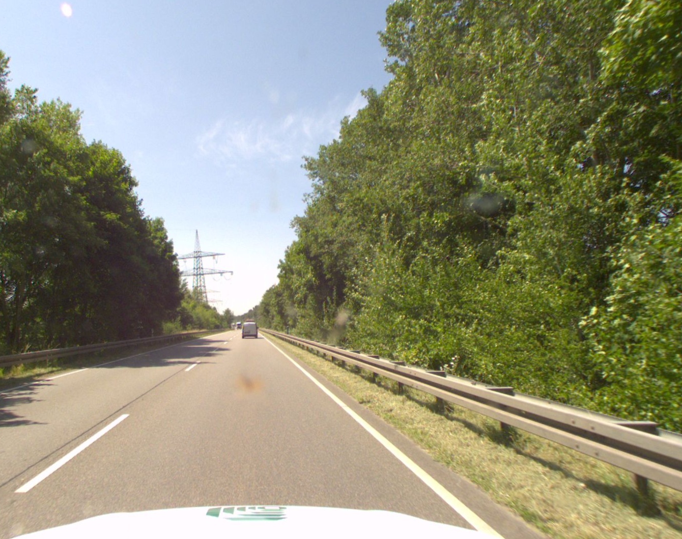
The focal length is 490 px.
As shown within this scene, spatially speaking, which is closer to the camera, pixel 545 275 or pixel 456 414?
pixel 456 414

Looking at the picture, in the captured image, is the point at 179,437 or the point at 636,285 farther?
the point at 636,285

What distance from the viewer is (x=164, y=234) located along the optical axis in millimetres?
45876

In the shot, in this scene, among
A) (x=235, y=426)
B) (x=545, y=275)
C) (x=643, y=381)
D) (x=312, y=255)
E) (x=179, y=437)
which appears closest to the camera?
(x=179, y=437)

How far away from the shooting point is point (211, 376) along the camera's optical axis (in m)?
13.7

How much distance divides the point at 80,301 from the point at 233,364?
39.4ft

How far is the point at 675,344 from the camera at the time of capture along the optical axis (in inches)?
267

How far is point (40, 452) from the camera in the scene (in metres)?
5.20

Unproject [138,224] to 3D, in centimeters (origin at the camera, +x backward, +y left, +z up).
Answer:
(-2931, 1275, 282)

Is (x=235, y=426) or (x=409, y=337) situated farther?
(x=409, y=337)

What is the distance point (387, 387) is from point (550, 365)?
2996mm

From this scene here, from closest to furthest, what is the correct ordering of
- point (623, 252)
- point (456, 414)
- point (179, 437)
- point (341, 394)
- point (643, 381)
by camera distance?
point (179, 437) → point (456, 414) → point (643, 381) → point (623, 252) → point (341, 394)

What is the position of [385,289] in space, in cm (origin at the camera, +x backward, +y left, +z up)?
(-1686, -128, -69)

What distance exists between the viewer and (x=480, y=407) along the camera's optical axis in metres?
5.88

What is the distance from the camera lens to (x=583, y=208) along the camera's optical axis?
41.4ft

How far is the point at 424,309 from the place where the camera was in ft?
51.4

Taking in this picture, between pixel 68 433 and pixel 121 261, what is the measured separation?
72.2 ft

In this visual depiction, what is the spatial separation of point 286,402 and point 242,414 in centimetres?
142

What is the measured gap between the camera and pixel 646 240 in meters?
9.62

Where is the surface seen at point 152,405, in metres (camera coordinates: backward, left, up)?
(-8.62, 3.58, -2.52)

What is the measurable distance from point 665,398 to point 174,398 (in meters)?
7.90

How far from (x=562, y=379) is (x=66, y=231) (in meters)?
18.9

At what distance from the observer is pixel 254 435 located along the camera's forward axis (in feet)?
21.2
